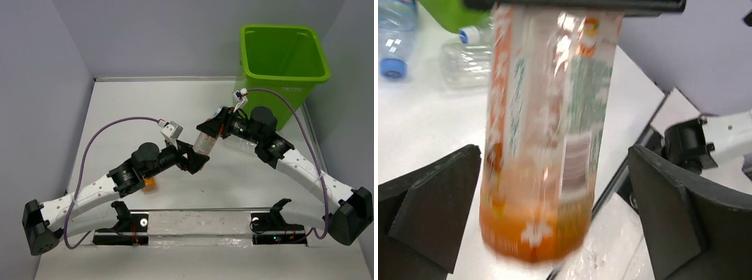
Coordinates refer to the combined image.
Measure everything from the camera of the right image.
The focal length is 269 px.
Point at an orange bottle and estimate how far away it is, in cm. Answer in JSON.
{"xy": [543, 136], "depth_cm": 10.7}
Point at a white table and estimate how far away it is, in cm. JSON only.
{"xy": [384, 129], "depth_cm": 34.5}
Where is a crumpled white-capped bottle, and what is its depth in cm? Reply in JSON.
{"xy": [476, 35], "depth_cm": 43.7}
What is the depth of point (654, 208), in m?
0.11
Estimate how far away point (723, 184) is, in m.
0.64
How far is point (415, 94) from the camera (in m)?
0.39
